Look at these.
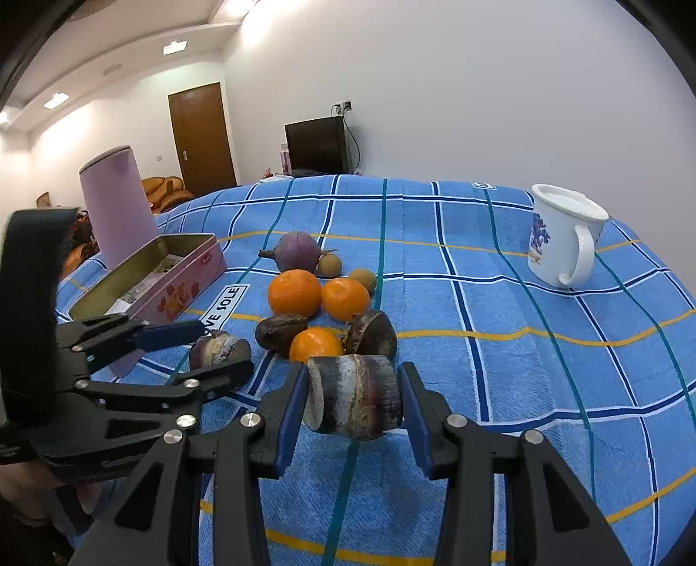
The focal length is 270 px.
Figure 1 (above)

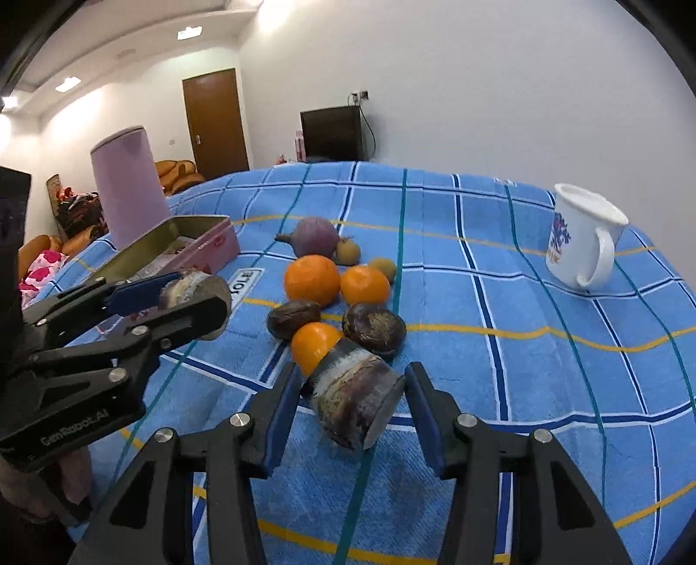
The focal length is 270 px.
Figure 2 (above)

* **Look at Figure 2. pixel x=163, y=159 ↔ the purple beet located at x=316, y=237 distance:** 4.42 m
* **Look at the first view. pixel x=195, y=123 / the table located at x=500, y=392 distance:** 4.70 m
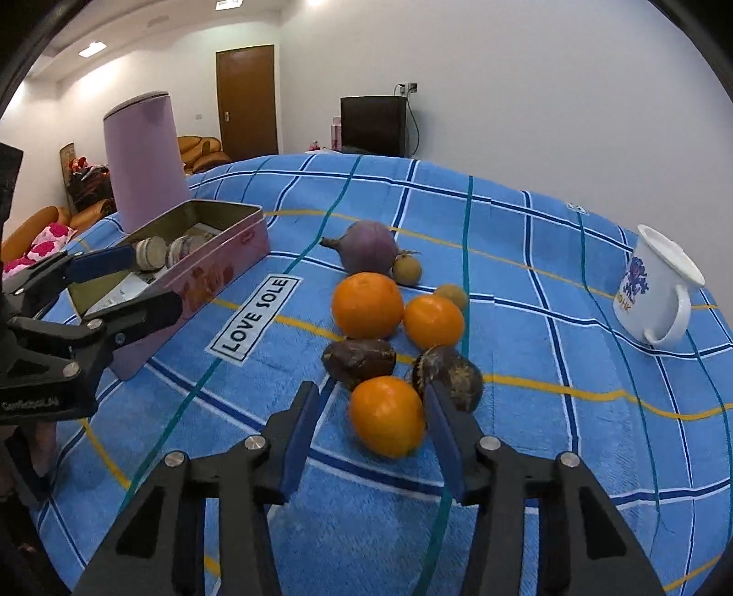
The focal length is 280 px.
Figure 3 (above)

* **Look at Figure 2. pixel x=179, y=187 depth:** 2.68 m
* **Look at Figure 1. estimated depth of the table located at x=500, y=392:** 0.15 m
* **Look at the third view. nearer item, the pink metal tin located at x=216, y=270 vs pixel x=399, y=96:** The pink metal tin located at x=216, y=270
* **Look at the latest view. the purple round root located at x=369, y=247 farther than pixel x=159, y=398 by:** 0.07 m
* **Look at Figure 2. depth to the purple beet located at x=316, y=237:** 0.25 m
